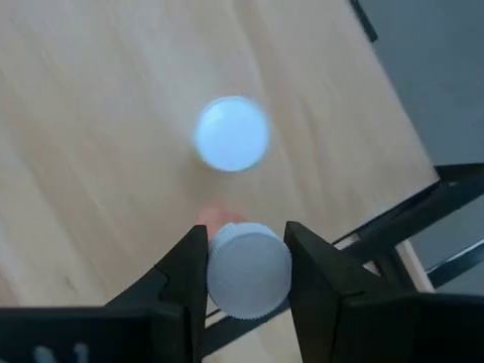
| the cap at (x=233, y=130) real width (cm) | 2.5 |
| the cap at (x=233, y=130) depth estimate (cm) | 11.1 |
